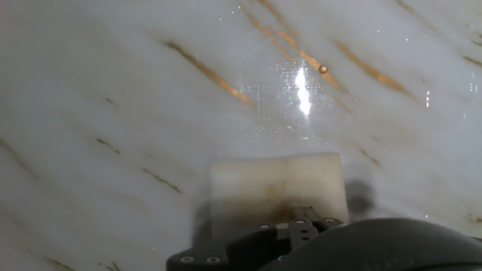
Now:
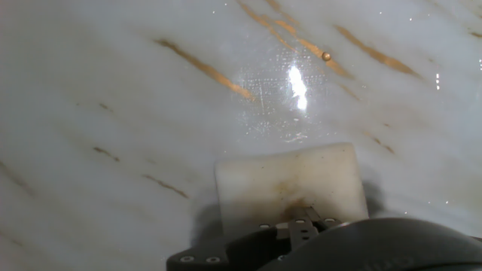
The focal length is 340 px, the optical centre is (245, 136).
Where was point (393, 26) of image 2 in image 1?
[389, 45]
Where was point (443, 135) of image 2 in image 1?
[428, 153]
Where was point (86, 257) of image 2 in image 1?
[83, 241]
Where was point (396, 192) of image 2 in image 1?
[379, 203]
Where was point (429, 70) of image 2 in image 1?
[420, 89]
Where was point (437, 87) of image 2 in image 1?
[427, 106]
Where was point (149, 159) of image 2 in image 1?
[148, 153]
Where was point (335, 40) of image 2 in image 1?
[333, 54]
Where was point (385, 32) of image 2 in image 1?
[380, 50]
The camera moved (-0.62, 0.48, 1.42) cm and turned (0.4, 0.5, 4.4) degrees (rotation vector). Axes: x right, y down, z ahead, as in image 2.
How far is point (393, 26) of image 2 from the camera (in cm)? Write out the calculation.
In image 1: (389, 45)
Lens distortion: small
With the camera's turn undone = (389, 45) rotated by (-0.4, -0.5, -4.4) degrees = (378, 37)
Parallax in x = 378 - 393 = -15 px
Pixels from centre = 378 - 245 = 133 px
Depth = (focal length × move right - pixels from centre × move ahead) / parallax = (340 × (-0.62) - 133 × 1.42) / (-15) = (-210.8 - 188.86) / (-15) = -399.66 / (-15) = 26.6 cm
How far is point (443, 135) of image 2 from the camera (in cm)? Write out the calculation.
In image 1: (428, 153)
Lens distortion: small
With the camera's turn undone = (428, 153) rotated by (-0.4, -0.5, -4.4) degrees = (425, 141)
Parallax in x = 425 - 443 = -18 px
Pixels from centre = 425 - 245 = 180 px
Depth = (focal length × move right - pixels from centre × move ahead) / parallax = (340 × (-0.62) - 180 × 1.42) / (-18) = (-210.8 - 255.6) / (-18) = -466.4 / (-18) = 25.9 cm
